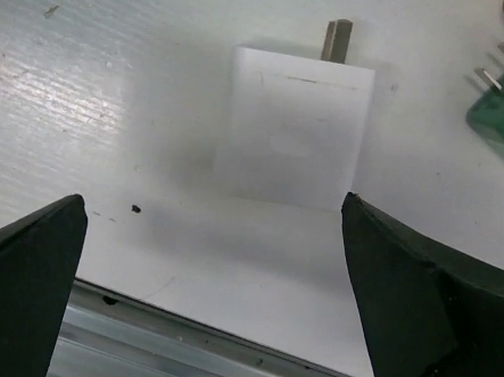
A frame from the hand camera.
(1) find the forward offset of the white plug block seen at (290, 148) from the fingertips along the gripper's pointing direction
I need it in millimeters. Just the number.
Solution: 27
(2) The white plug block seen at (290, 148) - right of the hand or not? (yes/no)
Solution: Yes
